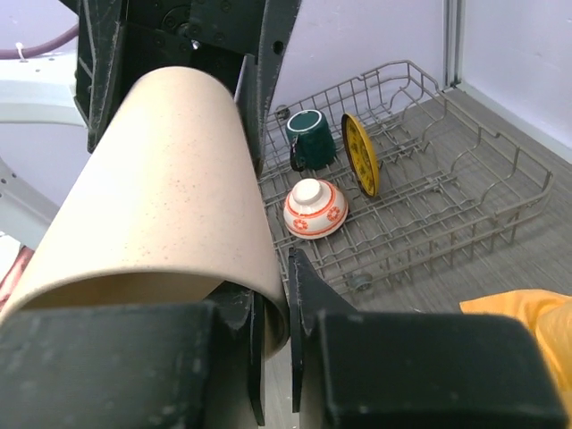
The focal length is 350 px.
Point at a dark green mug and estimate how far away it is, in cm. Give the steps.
Position in the image: (311, 134)
Opposite edges: (306, 109), (315, 169)
Size in the image = sqrt((315 - 306)**2 + (169 - 109)**2) = 61 px
True size ~ 11.9 cm
Distance from the camera = focal length * true size / size in the image = 350 * 11.9 / 61 = 68.3 cm
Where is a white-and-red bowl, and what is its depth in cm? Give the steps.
Position in the image: (315, 207)
Opposite edges: (285, 205), (346, 214)
Size in the image = sqrt((346 - 285)**2 + (214 - 205)**2) = 62 px
True size ~ 10.3 cm
Distance from the camera = focal length * true size / size in the image = 350 * 10.3 / 62 = 58.1 cm
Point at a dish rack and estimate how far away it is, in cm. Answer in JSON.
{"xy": [465, 179], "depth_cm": 58.4}
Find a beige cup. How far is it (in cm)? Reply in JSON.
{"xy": [160, 197], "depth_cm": 9.2}
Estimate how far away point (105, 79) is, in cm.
16.2
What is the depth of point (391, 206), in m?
0.59
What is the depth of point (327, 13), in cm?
65.8
